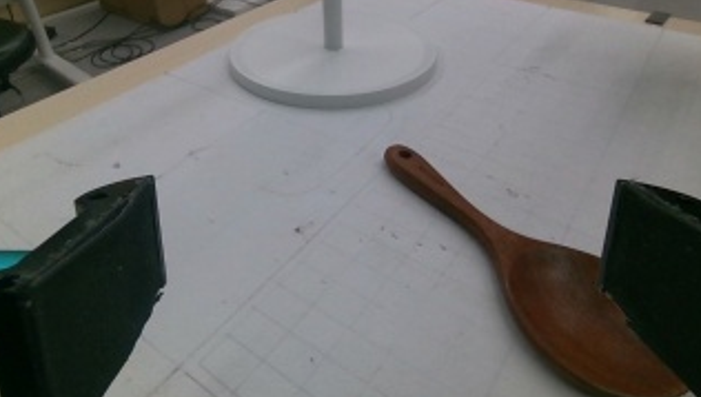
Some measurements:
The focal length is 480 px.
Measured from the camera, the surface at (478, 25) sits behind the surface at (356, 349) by 0.315 meters.
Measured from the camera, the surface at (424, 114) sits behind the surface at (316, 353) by 0.167 meters.
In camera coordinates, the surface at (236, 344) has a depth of 0.238 meters.
